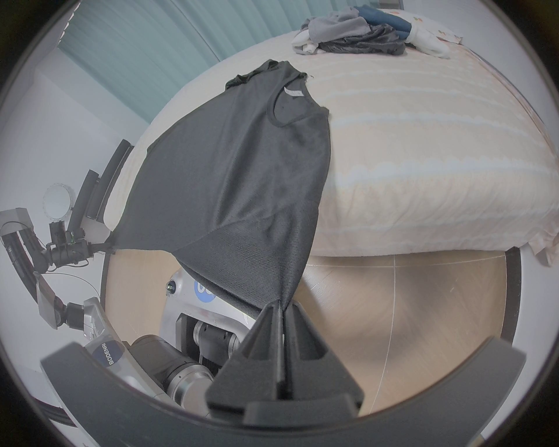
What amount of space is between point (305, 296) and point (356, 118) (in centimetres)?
52.9

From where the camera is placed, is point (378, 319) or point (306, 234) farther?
point (378, 319)

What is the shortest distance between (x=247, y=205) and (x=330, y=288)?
0.445 meters

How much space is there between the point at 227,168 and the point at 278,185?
9.1 cm

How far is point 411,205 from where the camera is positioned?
128 millimetres

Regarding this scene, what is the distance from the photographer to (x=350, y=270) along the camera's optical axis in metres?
0.476

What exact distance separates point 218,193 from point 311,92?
0.746ft

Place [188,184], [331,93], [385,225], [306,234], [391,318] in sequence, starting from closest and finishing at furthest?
[306,234], [385,225], [331,93], [188,184], [391,318]

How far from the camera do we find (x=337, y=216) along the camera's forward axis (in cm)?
16.7

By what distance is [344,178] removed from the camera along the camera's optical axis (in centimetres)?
14.1

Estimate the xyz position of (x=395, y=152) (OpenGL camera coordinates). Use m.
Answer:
(0.120, 0.074, -0.122)

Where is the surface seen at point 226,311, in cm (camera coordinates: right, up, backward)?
(-12.2, -20.4, -31.1)

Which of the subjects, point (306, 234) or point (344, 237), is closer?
point (306, 234)

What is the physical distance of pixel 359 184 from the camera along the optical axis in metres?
0.137

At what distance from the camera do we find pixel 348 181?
0.140 m

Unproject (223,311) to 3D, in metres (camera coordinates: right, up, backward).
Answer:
(-0.131, -0.207, -0.314)

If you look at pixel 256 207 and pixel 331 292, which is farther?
pixel 331 292

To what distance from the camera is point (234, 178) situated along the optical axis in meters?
0.189

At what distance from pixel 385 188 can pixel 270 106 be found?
0.224 meters

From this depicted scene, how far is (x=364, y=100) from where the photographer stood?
6.16 inches

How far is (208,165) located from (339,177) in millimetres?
213

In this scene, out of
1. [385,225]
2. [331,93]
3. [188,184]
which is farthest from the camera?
[188,184]

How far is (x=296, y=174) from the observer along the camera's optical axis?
15.8 cm
